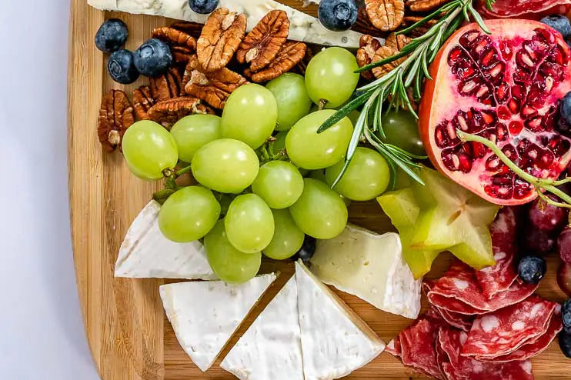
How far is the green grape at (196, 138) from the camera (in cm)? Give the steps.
Opposite edges: (170, 133), (221, 133)
Real size ~ 2.1 cm
Size in the image = 221 - 170 = 51 px
Focal length ~ 1760 px
Distance = focal length * real size / size in the image = 1760 * 2.1 / 51 = 72.5 cm
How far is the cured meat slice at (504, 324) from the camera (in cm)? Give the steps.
Opposite edges: (462, 348), (557, 313)
Real size ~ 4.2 cm
Size in the image = sqrt((557 - 462)**2 + (348 - 313)**2) = 101 px
Distance = focal length * real size / size in the image = 1760 * 4.2 / 101 = 73.2 cm
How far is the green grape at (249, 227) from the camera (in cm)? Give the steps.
Opposite edges: (249, 193), (249, 254)
Real size ~ 2.4 cm
Size in the image = 254 - 193 = 61 px
Distance = focal length * real size / size in the image = 1760 * 2.4 / 61 = 69.2 cm
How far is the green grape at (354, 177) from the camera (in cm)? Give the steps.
Opposite edges: (337, 192), (385, 159)
Real size ~ 2.4 cm
Size in the image = sqrt((385 - 337)**2 + (192 - 159)**2) = 58 px
Distance = focal length * real size / size in the image = 1760 * 2.4 / 58 = 72.8 cm
